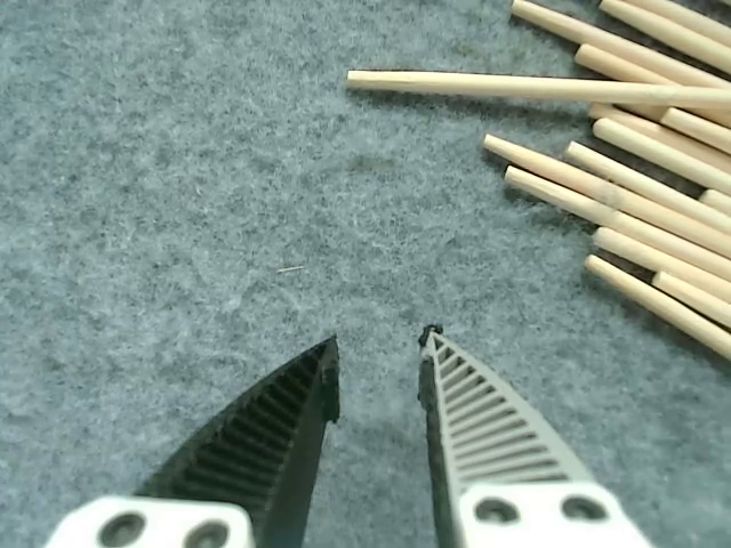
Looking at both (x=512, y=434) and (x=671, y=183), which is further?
(x=671, y=183)

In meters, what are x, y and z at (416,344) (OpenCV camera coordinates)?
(0.014, 0.019, 0.141)

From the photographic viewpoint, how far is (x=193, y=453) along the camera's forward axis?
0.086 m

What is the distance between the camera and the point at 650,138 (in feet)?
0.467

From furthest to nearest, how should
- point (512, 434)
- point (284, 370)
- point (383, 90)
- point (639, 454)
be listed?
point (383, 90) > point (639, 454) > point (284, 370) > point (512, 434)

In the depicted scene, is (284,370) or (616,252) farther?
(616,252)

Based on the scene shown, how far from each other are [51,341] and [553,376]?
5.50 inches

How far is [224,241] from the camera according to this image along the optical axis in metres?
0.149

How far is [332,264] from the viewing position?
14.6 cm

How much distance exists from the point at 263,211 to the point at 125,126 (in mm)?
51

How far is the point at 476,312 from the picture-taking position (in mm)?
142

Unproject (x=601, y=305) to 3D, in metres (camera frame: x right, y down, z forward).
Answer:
(0.064, 0.008, 0.140)

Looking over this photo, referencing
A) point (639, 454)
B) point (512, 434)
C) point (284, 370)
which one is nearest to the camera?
point (512, 434)

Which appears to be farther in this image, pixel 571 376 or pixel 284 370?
pixel 571 376

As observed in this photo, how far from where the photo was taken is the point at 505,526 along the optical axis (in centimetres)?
6.3

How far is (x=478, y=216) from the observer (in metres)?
0.146

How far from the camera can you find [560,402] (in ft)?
0.448

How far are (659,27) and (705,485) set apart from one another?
0.126m

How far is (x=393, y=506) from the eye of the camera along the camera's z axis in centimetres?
13.5

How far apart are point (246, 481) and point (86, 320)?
9.1 cm

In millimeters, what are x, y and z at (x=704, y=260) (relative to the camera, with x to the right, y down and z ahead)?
(89, -3, 136)

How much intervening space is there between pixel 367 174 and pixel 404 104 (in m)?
0.024

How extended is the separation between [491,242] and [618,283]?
3.5 centimetres
